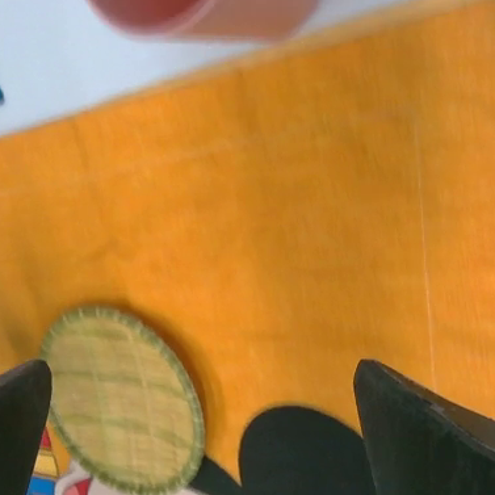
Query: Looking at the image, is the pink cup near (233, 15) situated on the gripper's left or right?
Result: right
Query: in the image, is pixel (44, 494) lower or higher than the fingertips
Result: lower
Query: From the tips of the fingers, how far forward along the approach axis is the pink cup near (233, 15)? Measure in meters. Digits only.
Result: 0.163
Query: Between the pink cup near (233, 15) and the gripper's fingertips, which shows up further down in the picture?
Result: the gripper's fingertips
